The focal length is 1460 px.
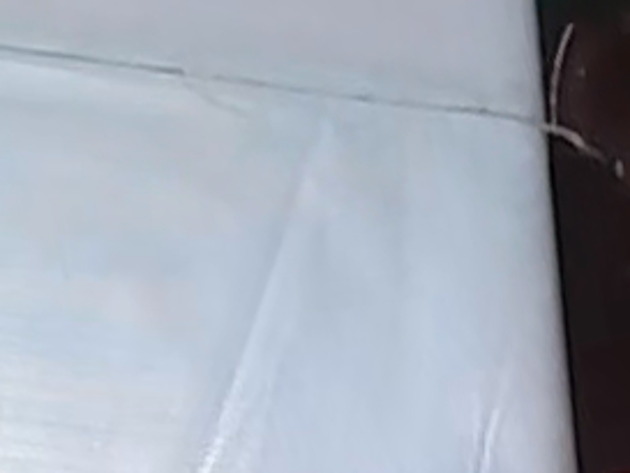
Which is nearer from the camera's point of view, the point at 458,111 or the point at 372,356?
the point at 372,356

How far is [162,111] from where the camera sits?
1.532 ft

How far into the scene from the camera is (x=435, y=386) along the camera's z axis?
36.5 centimetres

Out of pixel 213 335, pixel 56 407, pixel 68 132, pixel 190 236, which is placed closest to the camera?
pixel 56 407

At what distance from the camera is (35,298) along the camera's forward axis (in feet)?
1.23

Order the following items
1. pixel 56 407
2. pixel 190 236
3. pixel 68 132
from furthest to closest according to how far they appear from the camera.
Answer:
pixel 68 132 → pixel 190 236 → pixel 56 407

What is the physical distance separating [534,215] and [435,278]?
2.05 inches

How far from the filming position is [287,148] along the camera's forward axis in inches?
18.31

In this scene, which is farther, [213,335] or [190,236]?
[190,236]

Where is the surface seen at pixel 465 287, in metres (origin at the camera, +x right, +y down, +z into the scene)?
(0.042, 0.014, 0.411)

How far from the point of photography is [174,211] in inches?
16.58

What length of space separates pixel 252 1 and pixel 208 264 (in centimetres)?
29.4

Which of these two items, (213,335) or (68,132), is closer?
(213,335)

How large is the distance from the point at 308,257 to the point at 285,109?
0.08 m

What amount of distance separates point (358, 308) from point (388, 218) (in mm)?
49

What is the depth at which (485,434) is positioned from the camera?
0.35 m

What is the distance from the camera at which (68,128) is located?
0.45 meters

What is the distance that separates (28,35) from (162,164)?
0.09 metres

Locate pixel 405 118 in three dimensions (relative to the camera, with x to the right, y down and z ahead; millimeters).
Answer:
(30, -39, 488)

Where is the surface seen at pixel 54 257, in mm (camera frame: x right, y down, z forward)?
(-71, 6, 394)

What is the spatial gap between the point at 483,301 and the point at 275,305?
0.196ft

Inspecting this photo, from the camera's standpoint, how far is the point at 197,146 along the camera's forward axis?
1.498 feet

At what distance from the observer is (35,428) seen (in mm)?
329
